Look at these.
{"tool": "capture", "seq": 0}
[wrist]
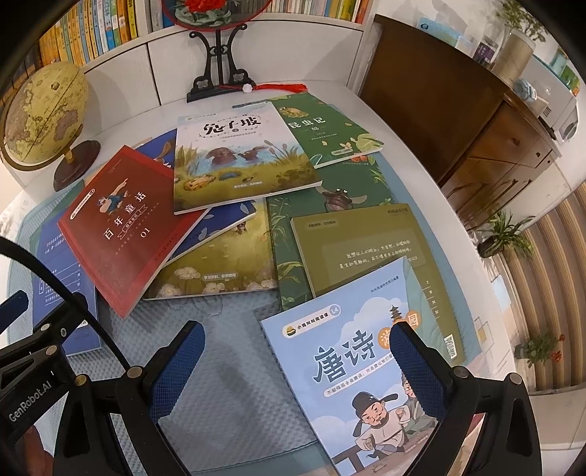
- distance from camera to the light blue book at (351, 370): 7.2 in
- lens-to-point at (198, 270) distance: 8.1 in
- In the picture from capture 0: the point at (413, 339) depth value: 3.3 in
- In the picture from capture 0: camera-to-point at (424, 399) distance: 2.6 in
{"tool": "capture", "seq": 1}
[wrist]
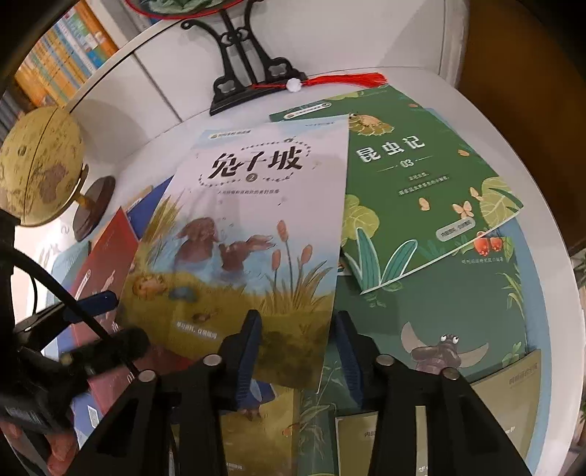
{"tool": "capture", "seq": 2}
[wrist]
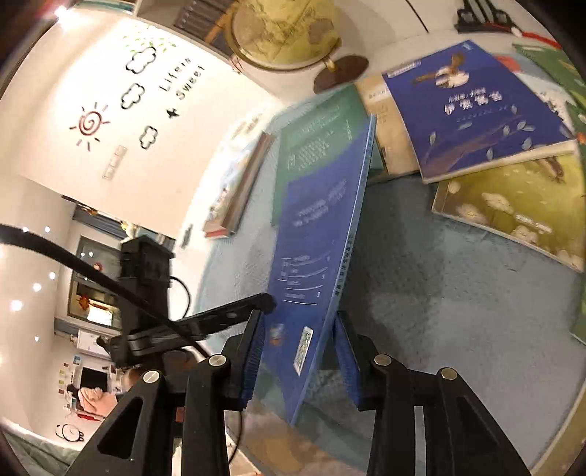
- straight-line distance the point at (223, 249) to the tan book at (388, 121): 13.2 in
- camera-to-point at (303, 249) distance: 7.6 in
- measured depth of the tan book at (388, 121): 7.7 in
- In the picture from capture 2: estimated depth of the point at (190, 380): 2.5 in
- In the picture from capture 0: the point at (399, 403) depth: 6.9 in
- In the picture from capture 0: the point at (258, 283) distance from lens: 8.4 in
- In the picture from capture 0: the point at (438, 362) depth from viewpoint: 2.7 in
